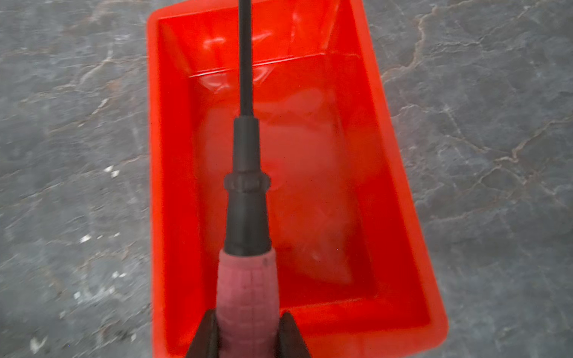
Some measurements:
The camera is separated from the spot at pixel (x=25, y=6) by 22.5cm.
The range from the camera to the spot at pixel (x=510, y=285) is 18.3cm.
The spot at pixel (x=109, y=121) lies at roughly 20.0cm from the camera.
